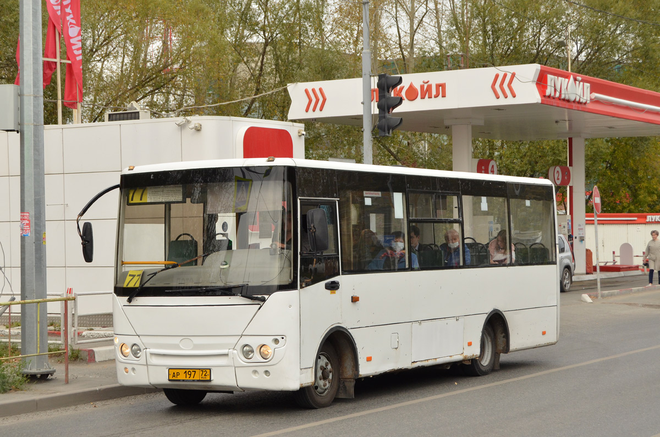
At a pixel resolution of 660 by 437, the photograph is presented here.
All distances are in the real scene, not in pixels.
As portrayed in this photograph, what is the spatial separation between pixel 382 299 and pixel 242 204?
2.17m

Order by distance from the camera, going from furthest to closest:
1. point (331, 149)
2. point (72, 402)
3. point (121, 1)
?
point (331, 149) → point (121, 1) → point (72, 402)

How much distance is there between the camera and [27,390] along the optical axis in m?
10.1

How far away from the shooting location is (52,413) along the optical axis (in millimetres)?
9438

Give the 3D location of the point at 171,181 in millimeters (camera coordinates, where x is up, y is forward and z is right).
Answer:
(388, 9070, -1671)

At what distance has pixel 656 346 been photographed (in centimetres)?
1435

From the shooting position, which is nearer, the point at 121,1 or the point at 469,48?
the point at 121,1

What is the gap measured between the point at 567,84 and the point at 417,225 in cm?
1559

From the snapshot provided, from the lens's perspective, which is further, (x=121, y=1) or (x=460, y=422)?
(x=121, y=1)

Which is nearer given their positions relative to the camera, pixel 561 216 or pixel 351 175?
pixel 351 175

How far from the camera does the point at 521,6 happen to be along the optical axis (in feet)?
127

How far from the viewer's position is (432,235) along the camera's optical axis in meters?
10.8

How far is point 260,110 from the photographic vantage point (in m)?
37.5

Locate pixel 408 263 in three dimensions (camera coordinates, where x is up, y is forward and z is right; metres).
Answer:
(-0.54, 10.36, 0.95)

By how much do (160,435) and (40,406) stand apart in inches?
88.4

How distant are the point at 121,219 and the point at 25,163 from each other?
2330 millimetres

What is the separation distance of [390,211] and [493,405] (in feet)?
8.21

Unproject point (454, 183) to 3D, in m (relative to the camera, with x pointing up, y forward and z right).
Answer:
(0.45, 11.31, 1.63)

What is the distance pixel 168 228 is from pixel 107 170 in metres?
8.27

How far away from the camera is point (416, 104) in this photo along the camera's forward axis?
25.1m

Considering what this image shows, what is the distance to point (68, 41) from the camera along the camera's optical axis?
845 inches

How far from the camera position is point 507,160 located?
41.8 meters

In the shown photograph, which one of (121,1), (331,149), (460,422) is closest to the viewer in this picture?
(460,422)
